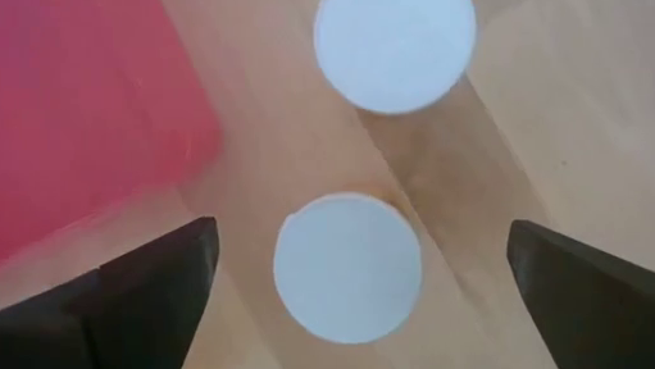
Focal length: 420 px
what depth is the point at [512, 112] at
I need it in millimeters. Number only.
172
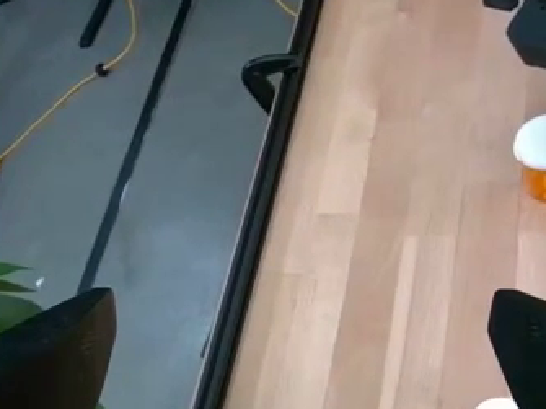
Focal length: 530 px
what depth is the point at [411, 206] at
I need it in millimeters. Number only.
503
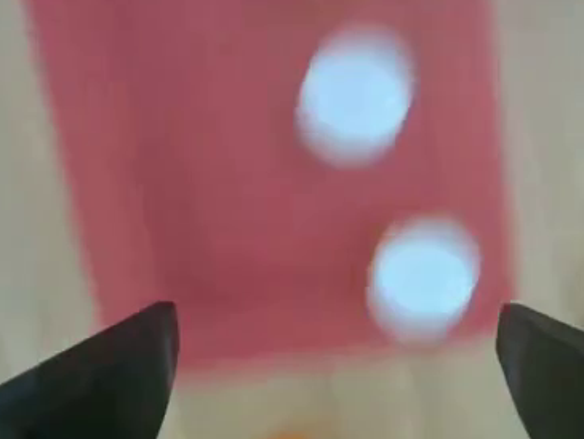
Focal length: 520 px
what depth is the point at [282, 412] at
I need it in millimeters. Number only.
303
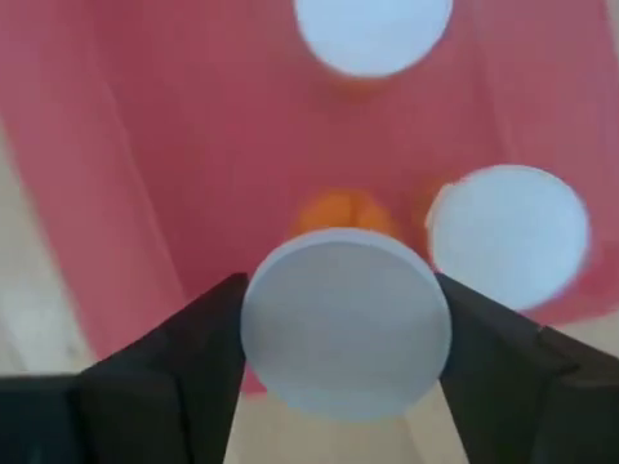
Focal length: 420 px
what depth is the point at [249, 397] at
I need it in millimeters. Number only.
224
